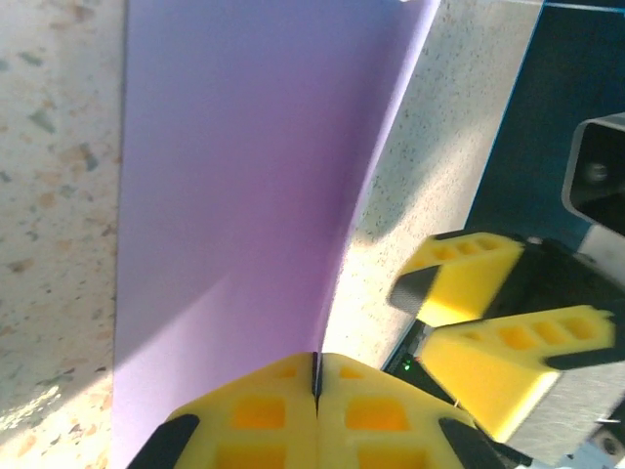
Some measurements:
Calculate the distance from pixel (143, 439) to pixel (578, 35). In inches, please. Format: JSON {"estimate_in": 24.6}
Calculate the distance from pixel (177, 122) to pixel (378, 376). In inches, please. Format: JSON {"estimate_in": 2.5}
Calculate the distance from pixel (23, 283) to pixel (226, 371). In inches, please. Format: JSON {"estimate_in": 3.0}
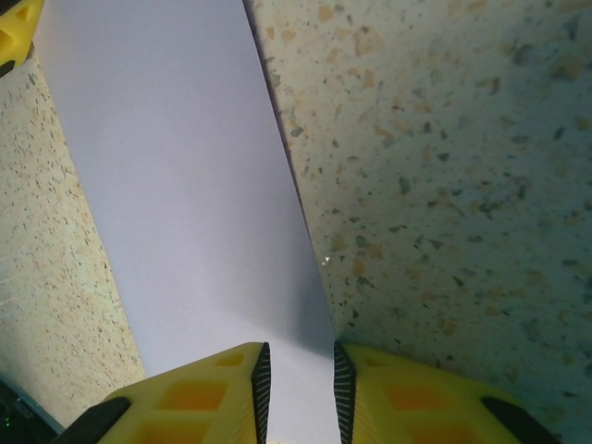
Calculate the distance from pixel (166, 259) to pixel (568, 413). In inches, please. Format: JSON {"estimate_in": 4.5}
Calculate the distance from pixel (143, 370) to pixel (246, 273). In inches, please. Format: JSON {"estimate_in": 4.0}
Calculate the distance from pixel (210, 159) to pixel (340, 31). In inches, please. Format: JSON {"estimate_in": 1.9}
